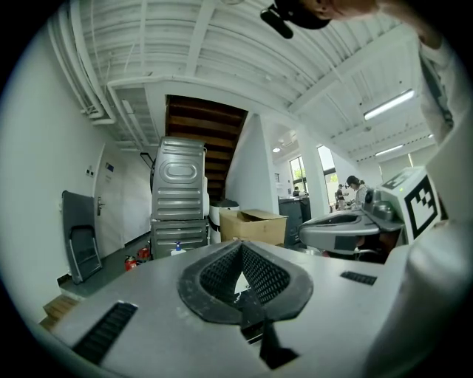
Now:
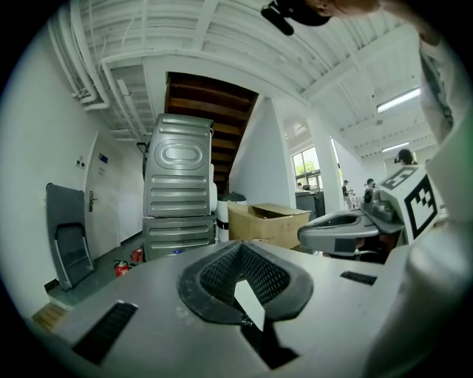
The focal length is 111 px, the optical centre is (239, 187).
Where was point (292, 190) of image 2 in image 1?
[275, 198]
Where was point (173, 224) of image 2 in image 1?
[174, 225]
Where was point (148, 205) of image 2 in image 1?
[156, 211]
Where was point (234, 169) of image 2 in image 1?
[229, 177]
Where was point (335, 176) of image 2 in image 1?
[319, 183]
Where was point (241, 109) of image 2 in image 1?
[233, 124]
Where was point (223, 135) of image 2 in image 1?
[218, 148]
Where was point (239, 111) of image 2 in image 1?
[232, 125]
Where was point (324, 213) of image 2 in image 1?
[310, 217]
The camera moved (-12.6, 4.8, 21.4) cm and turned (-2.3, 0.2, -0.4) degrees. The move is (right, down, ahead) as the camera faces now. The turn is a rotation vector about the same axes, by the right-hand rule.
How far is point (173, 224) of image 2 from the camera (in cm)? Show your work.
Same point in image 1: (174, 225)
Lens distortion: too large to triangulate
Estimated depth ≈ 66.5 cm
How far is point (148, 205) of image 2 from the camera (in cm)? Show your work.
Same point in image 1: (156, 211)
Lens distortion: too large to triangulate
Estimated depth ≈ 60.7 cm
